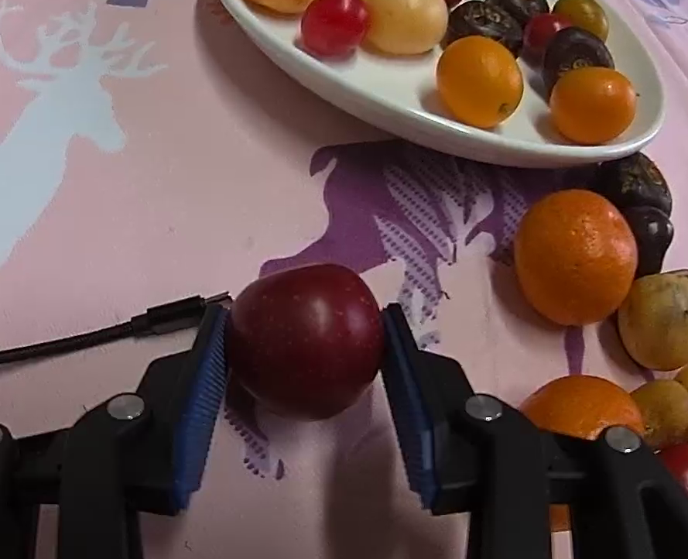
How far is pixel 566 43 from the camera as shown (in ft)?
0.629

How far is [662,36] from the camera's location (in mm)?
332

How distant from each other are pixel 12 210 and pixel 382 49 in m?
0.169

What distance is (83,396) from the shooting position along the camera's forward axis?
0.117 metres

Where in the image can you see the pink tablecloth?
(78,194)

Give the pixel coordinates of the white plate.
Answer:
[372,86]

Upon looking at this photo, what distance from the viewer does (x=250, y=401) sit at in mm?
130

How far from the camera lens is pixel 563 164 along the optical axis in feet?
0.526

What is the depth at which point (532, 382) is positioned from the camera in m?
0.152

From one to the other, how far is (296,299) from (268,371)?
18 millimetres

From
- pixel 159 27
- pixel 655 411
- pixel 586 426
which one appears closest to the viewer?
pixel 586 426

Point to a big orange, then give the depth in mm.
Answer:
(575, 256), 135 mm

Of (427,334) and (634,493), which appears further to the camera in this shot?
(427,334)

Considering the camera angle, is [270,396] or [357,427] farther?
[357,427]

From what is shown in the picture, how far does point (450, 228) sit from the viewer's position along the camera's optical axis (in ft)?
0.570

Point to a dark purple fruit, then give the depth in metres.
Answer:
(635, 183), 0.179 metres

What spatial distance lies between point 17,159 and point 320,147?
0.386 ft

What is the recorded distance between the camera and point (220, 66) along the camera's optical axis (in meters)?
0.187

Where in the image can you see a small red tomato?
(686, 470)

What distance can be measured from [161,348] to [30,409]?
4.4cm

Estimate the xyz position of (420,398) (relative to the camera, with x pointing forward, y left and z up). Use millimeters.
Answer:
(89, -15, -23)

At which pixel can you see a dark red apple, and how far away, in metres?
(306,340), 0.103 metres

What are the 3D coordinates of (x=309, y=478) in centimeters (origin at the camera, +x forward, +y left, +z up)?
(12.3, 0.8, -5.5)
